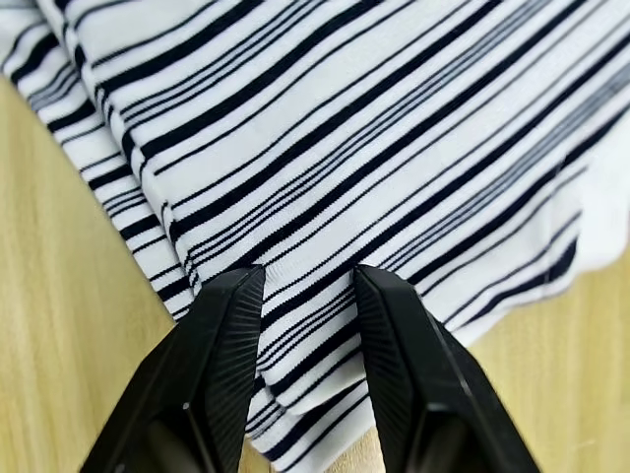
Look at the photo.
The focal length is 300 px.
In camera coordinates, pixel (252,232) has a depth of 0.10m.
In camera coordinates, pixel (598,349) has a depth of 0.11m.
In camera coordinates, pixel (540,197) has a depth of 0.10m.
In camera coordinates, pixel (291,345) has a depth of 0.10m.
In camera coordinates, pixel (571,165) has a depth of 0.10m.
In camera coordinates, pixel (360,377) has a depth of 0.10m.
